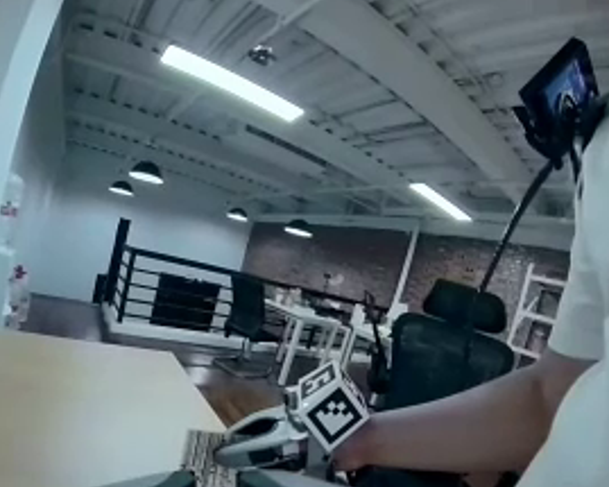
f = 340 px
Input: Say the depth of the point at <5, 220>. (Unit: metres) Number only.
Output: 1.464
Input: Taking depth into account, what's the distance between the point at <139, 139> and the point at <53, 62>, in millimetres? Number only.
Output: 1811
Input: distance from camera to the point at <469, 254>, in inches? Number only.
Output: 178.2
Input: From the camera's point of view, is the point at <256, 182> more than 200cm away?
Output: Yep.
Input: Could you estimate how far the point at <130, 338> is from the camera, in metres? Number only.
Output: 3.005
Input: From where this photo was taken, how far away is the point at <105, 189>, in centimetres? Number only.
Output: 396.7
